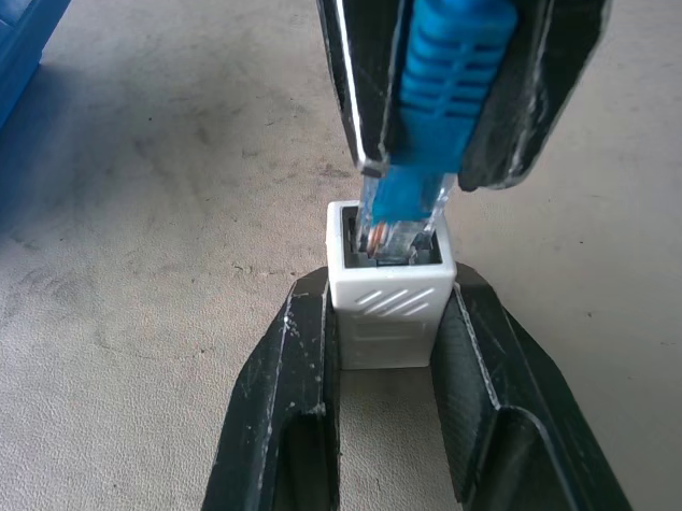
distance from camera to the spot at pixel x=242, y=388? A rough figure will do. 7 cm.
Which one's nearer, the spot at pixel x=257, y=77 or the spot at pixel x=367, y=182? The spot at pixel x=367, y=182.
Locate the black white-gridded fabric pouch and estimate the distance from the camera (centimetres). No black white-gridded fabric pouch in this image.
